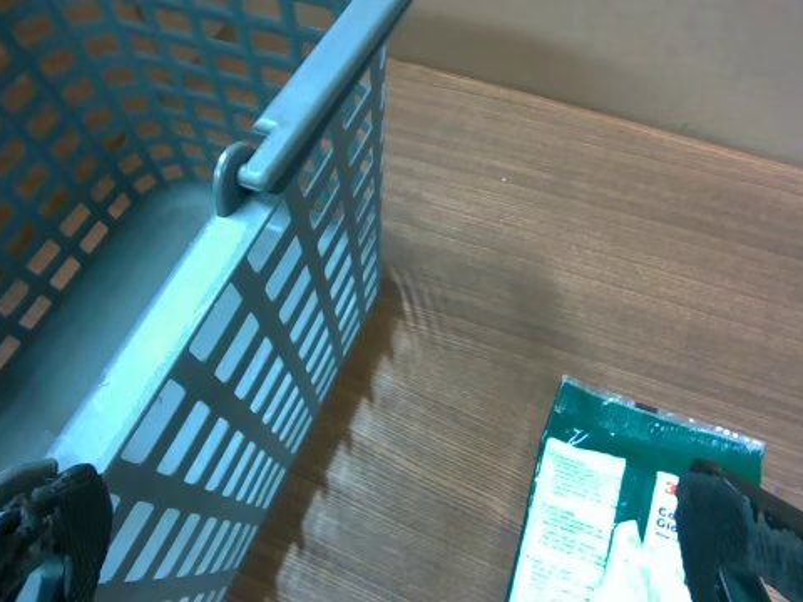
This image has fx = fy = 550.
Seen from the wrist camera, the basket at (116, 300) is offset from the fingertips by 21.6 centimetres left.
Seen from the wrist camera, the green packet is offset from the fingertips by 15.3 centimetres right.
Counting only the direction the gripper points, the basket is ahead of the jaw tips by 30.6 centimetres.
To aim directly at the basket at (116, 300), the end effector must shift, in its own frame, down.
